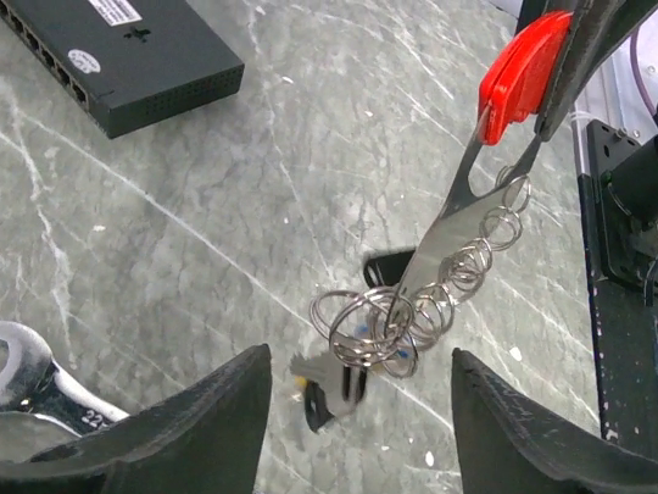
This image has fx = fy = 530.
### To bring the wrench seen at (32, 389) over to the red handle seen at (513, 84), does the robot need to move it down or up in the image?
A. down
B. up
B.

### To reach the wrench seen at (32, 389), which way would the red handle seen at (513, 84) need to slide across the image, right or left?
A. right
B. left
B.

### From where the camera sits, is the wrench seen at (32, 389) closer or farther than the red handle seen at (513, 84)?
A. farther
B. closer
A.

